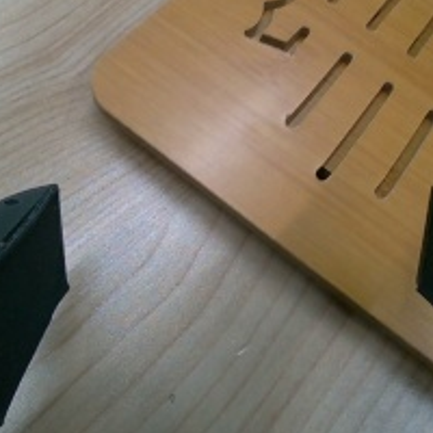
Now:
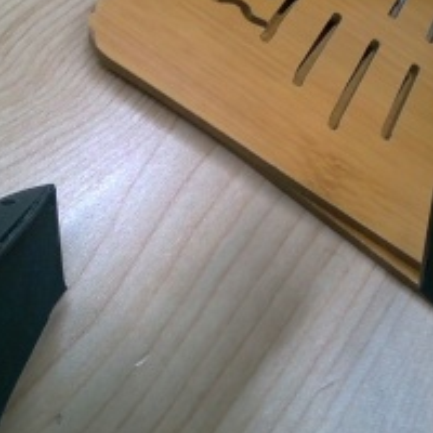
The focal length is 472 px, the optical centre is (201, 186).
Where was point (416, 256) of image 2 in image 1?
out of view
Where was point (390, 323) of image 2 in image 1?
out of view
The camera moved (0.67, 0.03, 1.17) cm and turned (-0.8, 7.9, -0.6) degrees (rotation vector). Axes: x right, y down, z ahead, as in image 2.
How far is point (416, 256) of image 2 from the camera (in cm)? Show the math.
Same point in image 1: out of view, so can't triangulate
Depth: about 12.2 cm
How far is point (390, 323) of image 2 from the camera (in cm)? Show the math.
Same point in image 1: out of view, so can't triangulate
Depth: about 12.1 cm
